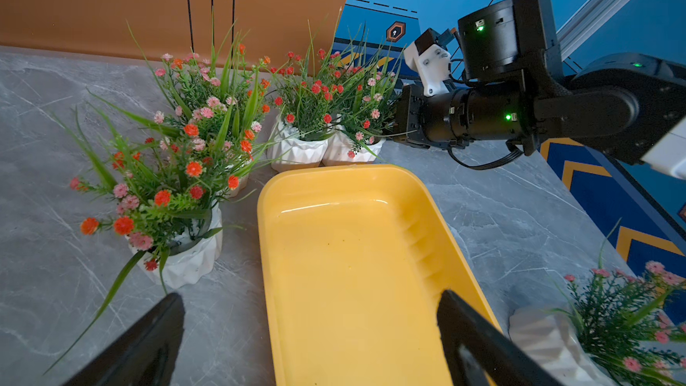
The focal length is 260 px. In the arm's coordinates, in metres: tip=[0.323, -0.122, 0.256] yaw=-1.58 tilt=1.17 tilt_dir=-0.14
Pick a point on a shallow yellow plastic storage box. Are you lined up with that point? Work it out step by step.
Shallow yellow plastic storage box: pixel (363, 259)
Where the gripper would land, going straight down: (249, 357)
Gap right in the picture ≈ 0.142 m
Gap up in the picture ≈ 0.105 m
Picture right, in the arm's axes = (cos(yaw), sin(yaw)) = (cos(-1.58), sin(-1.58)) = (-0.009, -1.000)
Picture up, in the arm's axes = (-sin(yaw), cos(yaw)) = (1.000, -0.009)
Move = gap right × picture right + gap up × picture up = 0.142 × (-0.009, -1.000) + 0.105 × (1.000, -0.009) = (0.104, -0.143) m
Goal = tip + move = (0.323, -0.122) + (0.104, -0.143) = (0.427, -0.265) m
Length of the move = √(0.104² + (-0.143)²) = 0.177 m
Lined up (within 0.02 m)? 0.177 ≥ 0.02, so no
